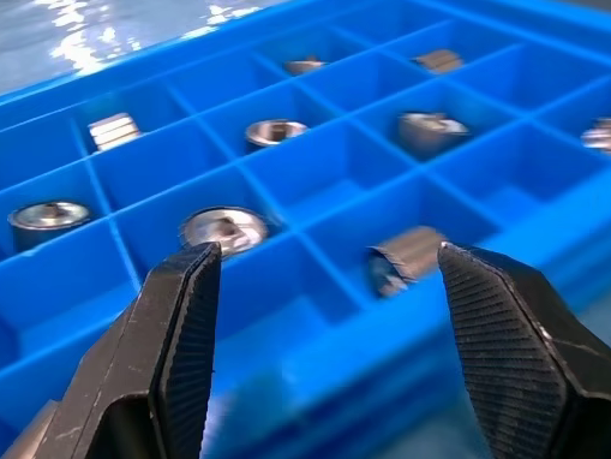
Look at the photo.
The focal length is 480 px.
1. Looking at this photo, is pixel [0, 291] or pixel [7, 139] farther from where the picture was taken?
Pixel [7, 139].
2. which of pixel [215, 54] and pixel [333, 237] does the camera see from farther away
Pixel [215, 54].
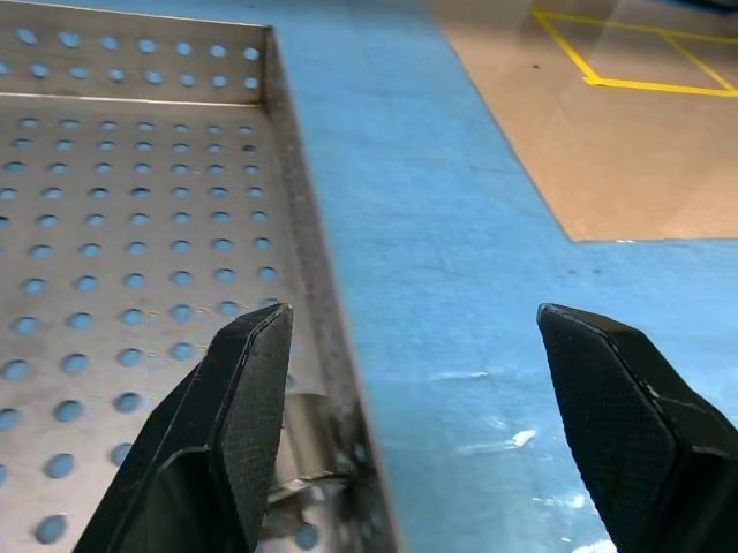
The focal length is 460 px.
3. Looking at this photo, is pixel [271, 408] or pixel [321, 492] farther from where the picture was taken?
Pixel [321, 492].
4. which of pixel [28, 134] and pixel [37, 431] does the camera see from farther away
Pixel [28, 134].
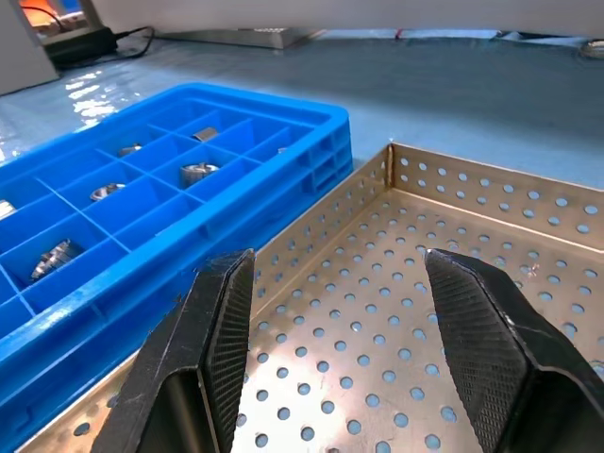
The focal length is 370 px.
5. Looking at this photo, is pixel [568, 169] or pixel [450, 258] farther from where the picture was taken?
Pixel [568, 169].
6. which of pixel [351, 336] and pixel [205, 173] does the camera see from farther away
Pixel [205, 173].
